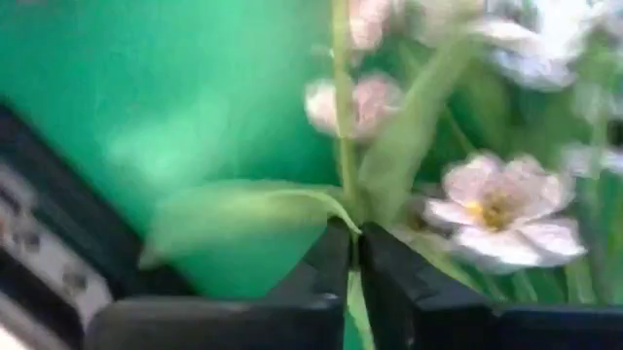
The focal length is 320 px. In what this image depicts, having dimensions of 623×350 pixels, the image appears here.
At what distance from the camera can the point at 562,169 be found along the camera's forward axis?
109mm

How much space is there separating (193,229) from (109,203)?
3.9 centimetres

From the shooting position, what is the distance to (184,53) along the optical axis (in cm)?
11.3

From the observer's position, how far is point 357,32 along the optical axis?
0.105m

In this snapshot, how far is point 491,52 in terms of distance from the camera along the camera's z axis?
102mm

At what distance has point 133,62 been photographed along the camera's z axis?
0.116 metres

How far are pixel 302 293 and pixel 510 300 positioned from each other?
11.5cm

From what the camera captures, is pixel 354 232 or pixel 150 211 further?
pixel 150 211

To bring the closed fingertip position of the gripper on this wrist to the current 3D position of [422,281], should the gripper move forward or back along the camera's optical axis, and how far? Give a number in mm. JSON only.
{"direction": "back", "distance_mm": 45}

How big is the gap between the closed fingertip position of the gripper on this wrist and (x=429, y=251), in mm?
34

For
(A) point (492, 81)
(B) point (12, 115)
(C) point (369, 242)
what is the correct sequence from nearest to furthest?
(C) point (369, 242) < (A) point (492, 81) < (B) point (12, 115)

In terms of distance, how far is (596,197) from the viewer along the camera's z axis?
0.375 ft

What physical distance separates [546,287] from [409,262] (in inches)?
3.82

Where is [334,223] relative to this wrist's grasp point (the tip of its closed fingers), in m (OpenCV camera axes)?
(-0.004, -0.005, -0.009)

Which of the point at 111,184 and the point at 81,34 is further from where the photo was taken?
the point at 111,184

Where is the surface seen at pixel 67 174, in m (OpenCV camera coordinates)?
(-0.104, -0.002, 0.132)

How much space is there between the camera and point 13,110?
0.128m

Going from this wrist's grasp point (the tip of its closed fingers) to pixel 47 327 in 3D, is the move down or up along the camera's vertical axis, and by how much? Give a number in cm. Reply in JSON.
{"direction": "down", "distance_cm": 5.1}

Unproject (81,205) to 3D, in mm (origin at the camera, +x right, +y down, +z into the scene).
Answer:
(-97, 11, 130)

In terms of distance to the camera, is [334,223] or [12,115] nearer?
[334,223]

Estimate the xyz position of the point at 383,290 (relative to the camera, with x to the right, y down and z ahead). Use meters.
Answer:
(0.014, 0.022, 0.062)

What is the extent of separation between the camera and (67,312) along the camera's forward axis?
0.471ft

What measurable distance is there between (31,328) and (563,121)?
0.240 m

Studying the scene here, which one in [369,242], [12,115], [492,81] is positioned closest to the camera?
[369,242]

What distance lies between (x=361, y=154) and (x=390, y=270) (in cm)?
5.6

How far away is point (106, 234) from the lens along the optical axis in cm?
13.4
